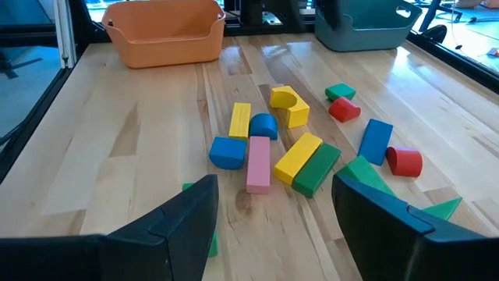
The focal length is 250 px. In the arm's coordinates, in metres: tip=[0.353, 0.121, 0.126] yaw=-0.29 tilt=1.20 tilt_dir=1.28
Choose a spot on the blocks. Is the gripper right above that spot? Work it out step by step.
Blocks: at (265, 159)
Where the gripper would land: below the image
Offset right in the image ≈ 0.003 m
Offset up in the image ≈ 0.131 m
Image right, in the arm's axes = (cos(yaw), sin(yaw)) = (cos(-0.29), sin(-0.29)) = (0.958, -0.286)
Image up, in the arm's axes = (-sin(yaw), cos(yaw)) = (0.286, 0.958)
Move = offset right × image right + offset up × image up = 0.003 × (0.958, -0.286) + 0.131 × (0.286, 0.958) = (0.040, 0.125) m
New position = tip + move = (0.353, 0.121) + (0.040, 0.125) = (0.393, 0.246) m
Length of the move = √(0.040² + 0.125²) = 0.131 m
Lined up (within 0.02 m)? 0.131 ≥ 0.02, so no
